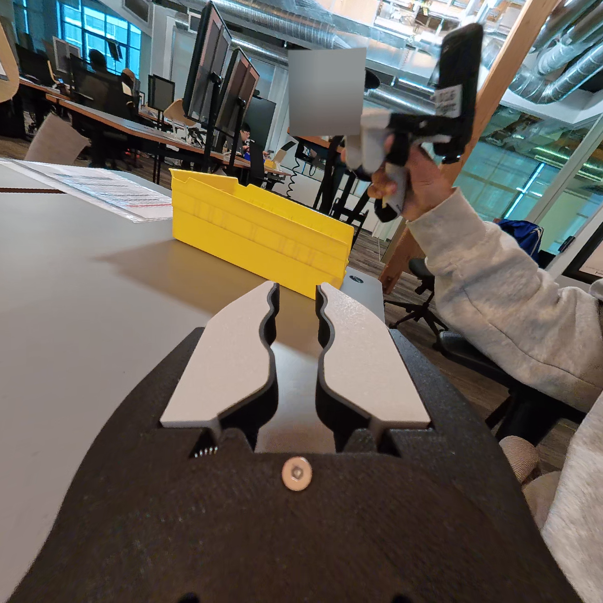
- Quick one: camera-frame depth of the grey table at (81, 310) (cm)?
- 22.2 centimetres
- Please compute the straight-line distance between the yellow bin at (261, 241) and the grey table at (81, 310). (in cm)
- 22.4 centimetres
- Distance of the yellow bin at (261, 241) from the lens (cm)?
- 37.5 centimetres
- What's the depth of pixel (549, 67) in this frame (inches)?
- 99.9 inches
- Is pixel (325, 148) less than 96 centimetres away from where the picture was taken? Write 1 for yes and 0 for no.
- 0
